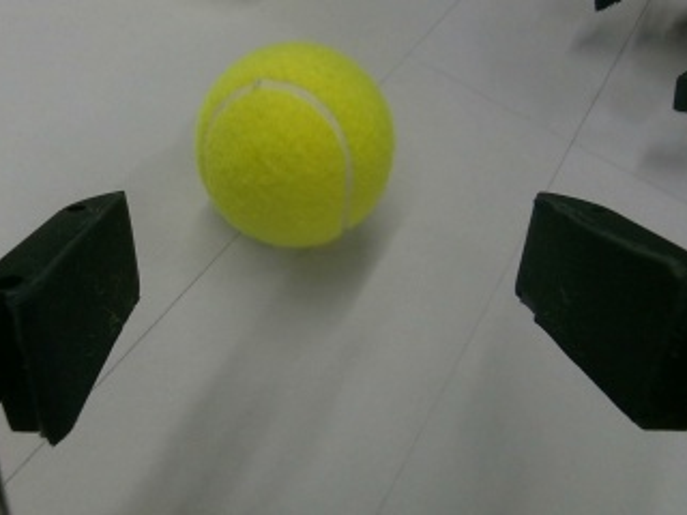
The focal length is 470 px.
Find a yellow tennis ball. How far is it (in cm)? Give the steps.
Position in the image: (293, 123)
Edge pixels: (294, 43), (294, 245)
Size in pixels = 245 − 43 = 202 px
Physical size ≈ 6.1 cm
Distance from the camera = focal length × physical size ÷ size in pixels = 470 × 6.1 ÷ 202 = 14.2 cm
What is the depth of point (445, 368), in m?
0.162
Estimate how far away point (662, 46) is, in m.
0.271
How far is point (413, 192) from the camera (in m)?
0.198
